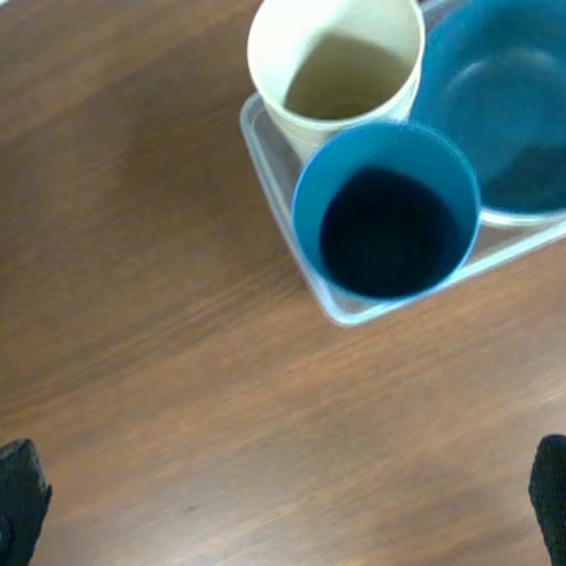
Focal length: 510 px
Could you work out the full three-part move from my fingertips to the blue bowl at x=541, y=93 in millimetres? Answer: right 198 mm, up 30 mm, forward 364 mm
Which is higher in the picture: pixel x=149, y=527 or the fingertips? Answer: the fingertips
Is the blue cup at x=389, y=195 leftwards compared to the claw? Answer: no
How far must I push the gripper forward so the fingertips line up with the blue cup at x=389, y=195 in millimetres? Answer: about 293 mm
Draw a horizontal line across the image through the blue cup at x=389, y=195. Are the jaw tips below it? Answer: yes
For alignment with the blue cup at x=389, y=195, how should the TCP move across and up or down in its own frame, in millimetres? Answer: right 69 mm, down 34 mm
